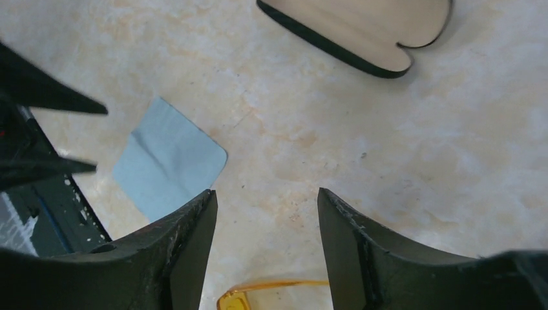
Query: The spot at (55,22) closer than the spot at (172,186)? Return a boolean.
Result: False
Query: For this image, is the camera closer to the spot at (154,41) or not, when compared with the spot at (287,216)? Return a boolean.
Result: False
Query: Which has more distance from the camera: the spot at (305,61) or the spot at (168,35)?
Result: spot at (168,35)
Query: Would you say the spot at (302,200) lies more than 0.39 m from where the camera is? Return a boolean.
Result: False
